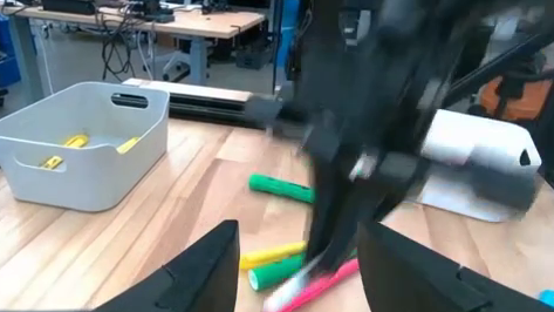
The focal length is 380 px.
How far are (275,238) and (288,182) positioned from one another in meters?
0.089

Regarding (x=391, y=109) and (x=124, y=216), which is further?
(x=124, y=216)

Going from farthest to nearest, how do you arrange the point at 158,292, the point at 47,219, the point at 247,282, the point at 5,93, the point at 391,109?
the point at 5,93 → the point at 47,219 → the point at 247,282 → the point at 391,109 → the point at 158,292

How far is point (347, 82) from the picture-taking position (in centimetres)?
18.8

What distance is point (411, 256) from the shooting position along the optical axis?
0.259 feet

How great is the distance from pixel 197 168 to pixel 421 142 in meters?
0.350

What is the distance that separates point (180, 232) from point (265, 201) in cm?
11.0

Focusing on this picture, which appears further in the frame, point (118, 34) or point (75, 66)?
point (75, 66)

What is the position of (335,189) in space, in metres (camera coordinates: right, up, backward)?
(0.036, -0.021, -0.233)

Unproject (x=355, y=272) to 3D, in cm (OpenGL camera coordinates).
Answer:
(7.4, -11.1, -35.6)

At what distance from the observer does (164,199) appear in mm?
436

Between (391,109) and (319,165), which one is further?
(319,165)

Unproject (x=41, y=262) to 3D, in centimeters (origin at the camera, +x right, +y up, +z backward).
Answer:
(-21.4, -9.7, -33.3)

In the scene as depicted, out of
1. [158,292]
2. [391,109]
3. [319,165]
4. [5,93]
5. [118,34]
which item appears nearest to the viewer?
[158,292]

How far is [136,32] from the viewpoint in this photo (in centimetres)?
185.7

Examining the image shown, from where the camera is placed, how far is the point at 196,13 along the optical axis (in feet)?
7.237

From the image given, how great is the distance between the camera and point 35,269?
1.066ft

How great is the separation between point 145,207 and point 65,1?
1.975 meters

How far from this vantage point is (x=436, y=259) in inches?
3.06

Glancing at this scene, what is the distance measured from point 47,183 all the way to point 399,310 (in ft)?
1.337

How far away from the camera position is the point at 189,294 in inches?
2.49

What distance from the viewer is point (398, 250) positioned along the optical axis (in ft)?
0.271

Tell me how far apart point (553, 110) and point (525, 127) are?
0.040 metres
